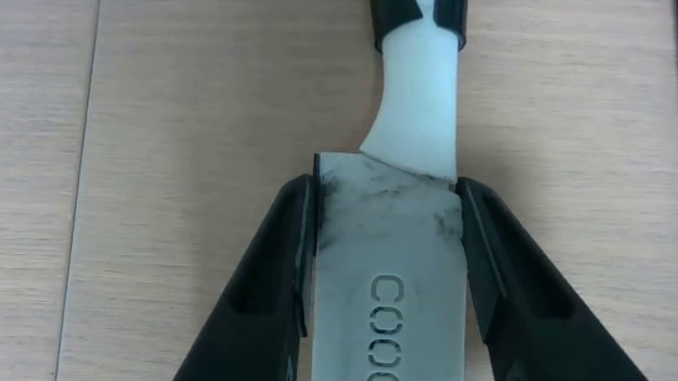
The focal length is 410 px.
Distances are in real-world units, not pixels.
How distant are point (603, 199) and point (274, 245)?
11.8 centimetres

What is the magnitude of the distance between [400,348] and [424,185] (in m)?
0.047

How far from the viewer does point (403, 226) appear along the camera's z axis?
117mm

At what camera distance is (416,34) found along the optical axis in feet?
0.423

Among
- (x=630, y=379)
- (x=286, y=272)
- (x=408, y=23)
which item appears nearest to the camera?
(x=630, y=379)

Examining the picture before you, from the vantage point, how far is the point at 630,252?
0.140m

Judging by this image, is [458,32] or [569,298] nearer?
[569,298]

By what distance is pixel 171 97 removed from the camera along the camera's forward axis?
6.08 inches

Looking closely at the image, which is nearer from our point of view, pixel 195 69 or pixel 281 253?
pixel 281 253

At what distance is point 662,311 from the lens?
138 mm

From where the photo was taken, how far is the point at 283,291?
86mm

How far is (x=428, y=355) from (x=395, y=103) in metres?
0.074

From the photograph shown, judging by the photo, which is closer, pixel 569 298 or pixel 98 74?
pixel 569 298

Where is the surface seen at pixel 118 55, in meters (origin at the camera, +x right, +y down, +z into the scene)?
(-0.081, -0.050, 0.156)

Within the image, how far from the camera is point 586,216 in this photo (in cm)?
14.2

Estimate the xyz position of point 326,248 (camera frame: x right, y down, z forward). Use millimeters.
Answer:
(-3, 17, 118)

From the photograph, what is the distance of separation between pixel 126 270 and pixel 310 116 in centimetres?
9.0

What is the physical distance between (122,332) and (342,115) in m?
0.114

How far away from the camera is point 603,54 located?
144 mm

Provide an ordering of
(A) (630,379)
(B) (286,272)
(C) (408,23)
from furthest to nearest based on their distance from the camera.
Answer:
(C) (408,23), (B) (286,272), (A) (630,379)

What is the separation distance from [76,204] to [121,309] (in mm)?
42

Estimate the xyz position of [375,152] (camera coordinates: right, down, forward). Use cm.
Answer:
(1.1, -1.1, 12.3)

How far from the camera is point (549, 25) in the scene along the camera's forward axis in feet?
0.478
